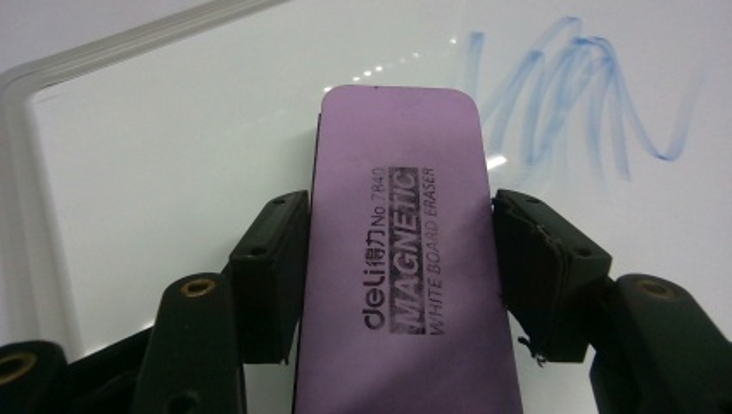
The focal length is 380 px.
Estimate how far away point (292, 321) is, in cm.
7.8
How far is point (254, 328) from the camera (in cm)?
7.1
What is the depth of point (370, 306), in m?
0.081
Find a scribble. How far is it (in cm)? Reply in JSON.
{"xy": [575, 73], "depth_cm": 16.6}
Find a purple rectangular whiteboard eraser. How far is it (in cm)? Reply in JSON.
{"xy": [408, 352], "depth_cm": 7.8}
